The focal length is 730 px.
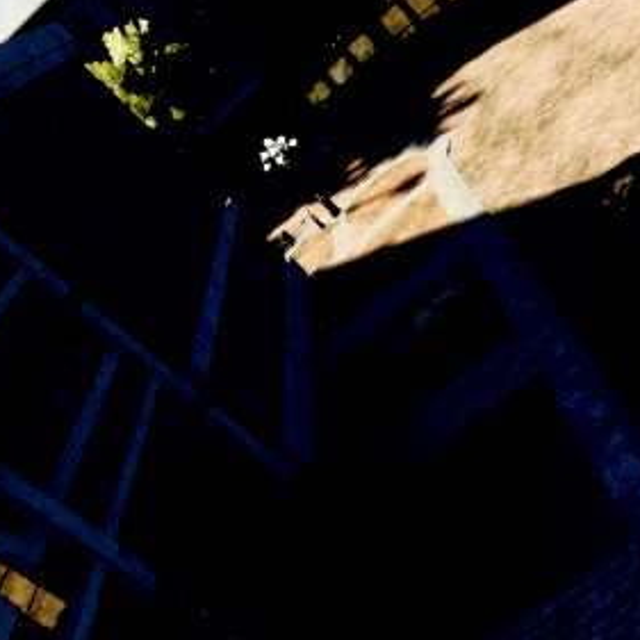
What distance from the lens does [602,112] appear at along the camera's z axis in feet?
55.4

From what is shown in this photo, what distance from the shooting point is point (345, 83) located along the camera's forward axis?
33.7m

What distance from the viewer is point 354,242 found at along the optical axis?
22580 mm

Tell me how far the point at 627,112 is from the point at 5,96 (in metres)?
13.9

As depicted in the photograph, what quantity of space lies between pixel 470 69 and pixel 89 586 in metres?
22.7

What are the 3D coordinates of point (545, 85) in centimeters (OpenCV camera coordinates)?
(671, -703, 2036)

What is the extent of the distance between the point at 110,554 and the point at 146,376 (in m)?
3.83

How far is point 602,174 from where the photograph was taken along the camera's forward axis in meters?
15.2

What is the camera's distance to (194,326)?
15.6m

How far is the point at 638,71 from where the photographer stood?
16897 mm

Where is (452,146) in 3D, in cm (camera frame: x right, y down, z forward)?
(425, -563, 2241)

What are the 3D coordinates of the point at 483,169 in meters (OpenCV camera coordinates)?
(4.61, -4.29, 19.63)

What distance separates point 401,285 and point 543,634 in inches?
395

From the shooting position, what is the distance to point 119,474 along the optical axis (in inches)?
432

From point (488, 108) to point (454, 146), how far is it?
1.76m

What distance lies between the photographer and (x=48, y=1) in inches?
1360

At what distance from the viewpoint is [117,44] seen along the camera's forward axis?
102 feet
